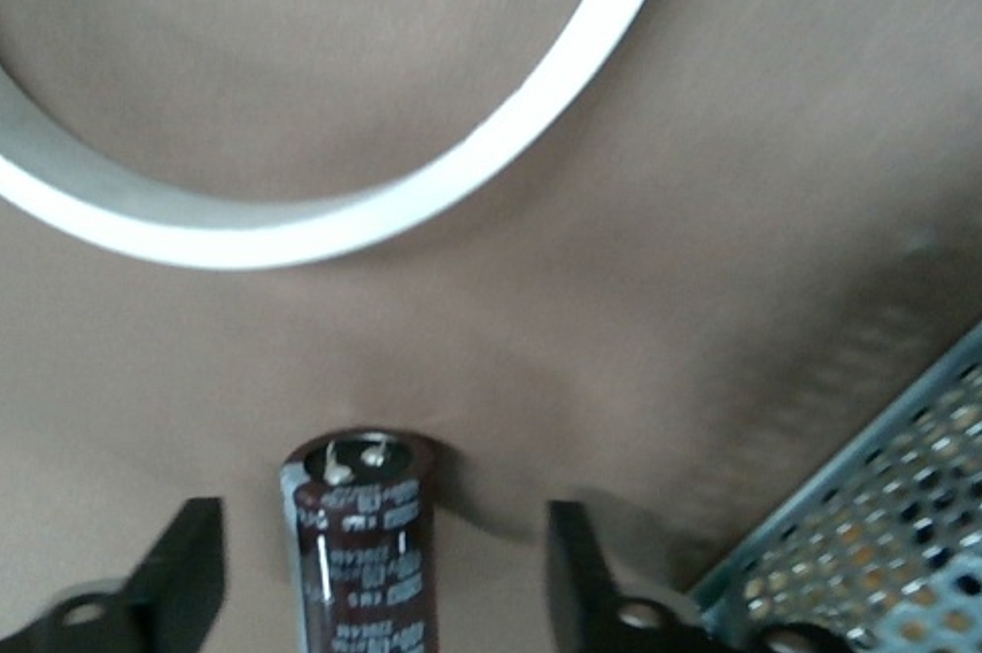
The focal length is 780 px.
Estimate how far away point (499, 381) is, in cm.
15.8
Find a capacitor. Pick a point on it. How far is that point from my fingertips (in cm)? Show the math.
Where the fingertips would meet: pixel (382, 561), depth ≈ 16.4 cm
Capacitor: pixel (355, 484), depth ≈ 14.8 cm
Ahead = object depth - fingertip depth = 14.8 - 16.4 = -1.6 cm
Right of the fingertips ≈ -0.4 cm
Down from the fingertips ≈ -2.1 cm
Total distance = √(ahead² + right² + down²) = √((-1.6)² + (-0.4)² + (-2.1)²) = 2.7 cm
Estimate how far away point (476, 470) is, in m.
0.165
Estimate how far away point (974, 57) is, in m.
0.126
